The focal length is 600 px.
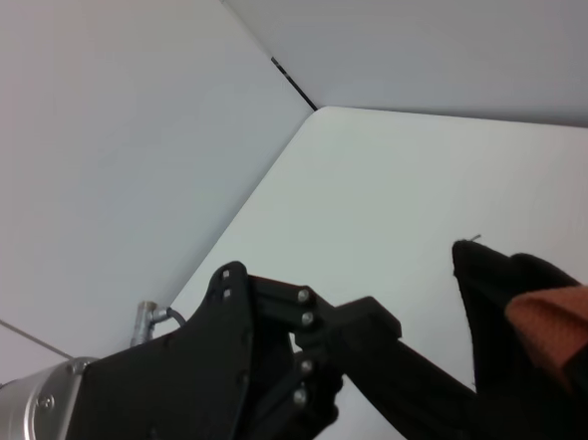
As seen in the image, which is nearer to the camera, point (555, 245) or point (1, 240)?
point (555, 245)

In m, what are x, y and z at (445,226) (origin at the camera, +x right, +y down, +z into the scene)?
(0.125, 0.005, 0.498)

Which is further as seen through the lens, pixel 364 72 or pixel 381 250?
pixel 364 72

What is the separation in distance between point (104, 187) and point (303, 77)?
27.5cm

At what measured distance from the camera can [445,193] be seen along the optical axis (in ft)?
1.71

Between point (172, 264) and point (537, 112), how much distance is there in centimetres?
41.7

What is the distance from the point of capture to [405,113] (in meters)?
0.63

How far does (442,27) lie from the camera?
50.2 cm

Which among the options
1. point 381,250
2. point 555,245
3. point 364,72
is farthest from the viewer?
point 364,72

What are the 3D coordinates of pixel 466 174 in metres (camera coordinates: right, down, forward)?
(0.149, -0.039, 0.521)

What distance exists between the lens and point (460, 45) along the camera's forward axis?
509mm

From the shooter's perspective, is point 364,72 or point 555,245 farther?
point 364,72

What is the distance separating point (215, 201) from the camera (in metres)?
0.72

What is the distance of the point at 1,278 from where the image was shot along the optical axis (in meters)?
0.58

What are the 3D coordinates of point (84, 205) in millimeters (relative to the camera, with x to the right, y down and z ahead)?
(-213, -15, 616)

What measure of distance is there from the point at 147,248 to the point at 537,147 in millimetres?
413

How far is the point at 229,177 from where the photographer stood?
0.72m

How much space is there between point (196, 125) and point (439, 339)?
1.233 feet

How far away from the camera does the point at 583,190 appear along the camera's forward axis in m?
0.44

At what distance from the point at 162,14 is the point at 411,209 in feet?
1.06

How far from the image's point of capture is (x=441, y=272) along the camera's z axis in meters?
0.47

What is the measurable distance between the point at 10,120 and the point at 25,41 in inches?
2.85

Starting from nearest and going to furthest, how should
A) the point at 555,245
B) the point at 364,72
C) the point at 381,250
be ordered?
the point at 555,245 → the point at 381,250 → the point at 364,72
